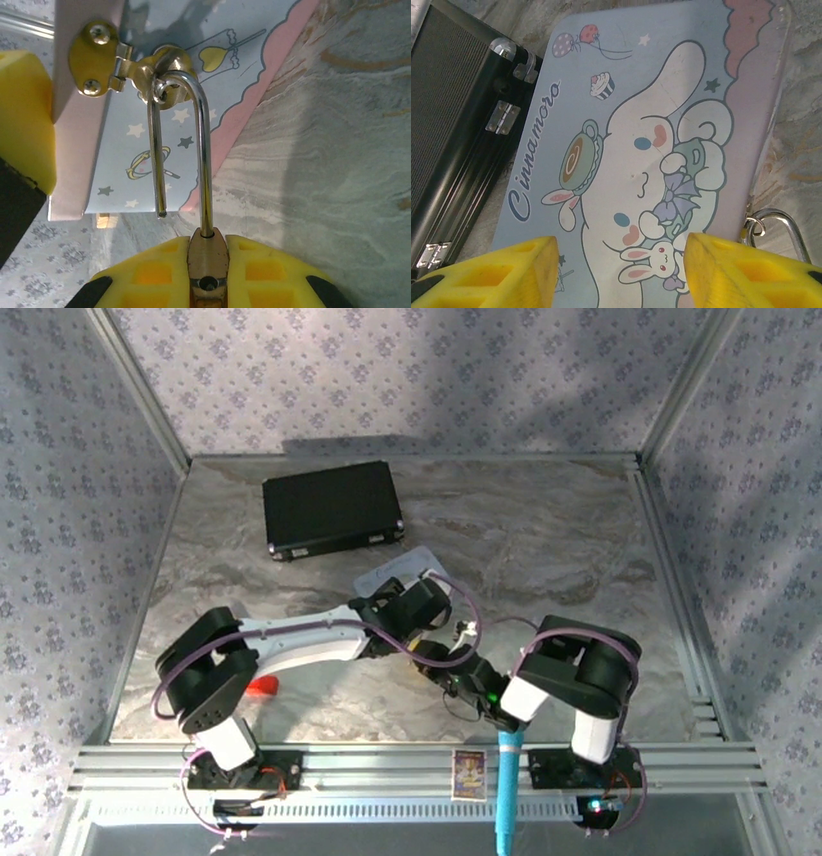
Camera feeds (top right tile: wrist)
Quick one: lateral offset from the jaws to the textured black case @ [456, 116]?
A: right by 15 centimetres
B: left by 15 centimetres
B
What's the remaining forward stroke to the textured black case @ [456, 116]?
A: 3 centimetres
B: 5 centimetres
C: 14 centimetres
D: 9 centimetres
C
